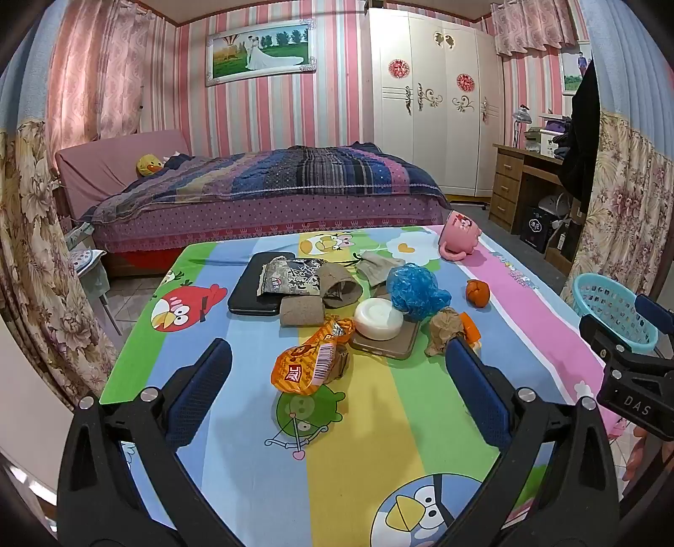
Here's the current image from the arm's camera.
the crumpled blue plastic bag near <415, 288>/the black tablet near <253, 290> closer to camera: The crumpled blue plastic bag
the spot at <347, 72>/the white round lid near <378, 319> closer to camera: The white round lid near <378, 319>
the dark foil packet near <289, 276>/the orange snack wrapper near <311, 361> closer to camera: The orange snack wrapper
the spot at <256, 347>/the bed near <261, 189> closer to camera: The spot at <256, 347>
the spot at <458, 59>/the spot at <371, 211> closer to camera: The spot at <371, 211>
